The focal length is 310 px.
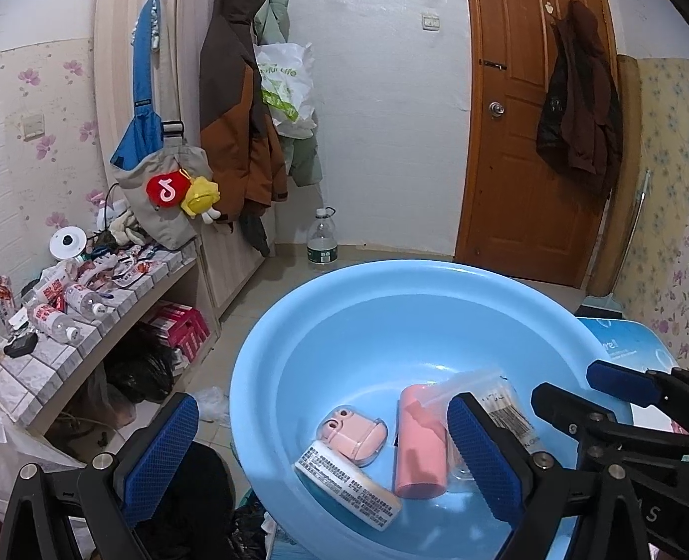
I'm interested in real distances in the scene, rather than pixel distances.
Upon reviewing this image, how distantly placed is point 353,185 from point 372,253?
385 mm

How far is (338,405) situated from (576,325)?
20.9 cm

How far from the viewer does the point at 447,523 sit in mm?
149

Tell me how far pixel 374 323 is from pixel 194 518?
0.539m

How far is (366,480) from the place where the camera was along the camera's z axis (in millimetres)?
138

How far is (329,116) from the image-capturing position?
135.7cm

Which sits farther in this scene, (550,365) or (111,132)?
(111,132)

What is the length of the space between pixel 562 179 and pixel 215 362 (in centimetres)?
186.6

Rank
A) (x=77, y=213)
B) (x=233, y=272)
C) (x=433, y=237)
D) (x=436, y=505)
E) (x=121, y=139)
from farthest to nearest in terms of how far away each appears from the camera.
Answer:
1. (x=433, y=237)
2. (x=233, y=272)
3. (x=77, y=213)
4. (x=121, y=139)
5. (x=436, y=505)

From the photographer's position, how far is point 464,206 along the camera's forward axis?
4.833 feet

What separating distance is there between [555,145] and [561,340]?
4.684 feet

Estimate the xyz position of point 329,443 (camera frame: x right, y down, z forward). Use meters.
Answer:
(-0.009, 0.113, 0.191)

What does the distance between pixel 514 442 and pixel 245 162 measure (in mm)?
990

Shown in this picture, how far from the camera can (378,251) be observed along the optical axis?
1680mm

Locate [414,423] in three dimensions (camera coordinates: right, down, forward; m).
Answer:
(0.052, 0.101, 0.199)

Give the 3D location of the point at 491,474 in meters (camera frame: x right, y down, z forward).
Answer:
(0.045, 0.056, 0.069)

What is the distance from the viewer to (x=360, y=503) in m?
0.129

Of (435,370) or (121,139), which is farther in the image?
(121,139)

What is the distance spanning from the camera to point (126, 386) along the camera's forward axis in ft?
2.277

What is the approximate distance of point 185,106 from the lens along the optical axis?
0.724 m

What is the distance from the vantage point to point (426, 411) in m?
0.191

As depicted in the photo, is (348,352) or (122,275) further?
(122,275)

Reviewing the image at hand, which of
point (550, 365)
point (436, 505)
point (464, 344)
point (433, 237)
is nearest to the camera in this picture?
point (436, 505)
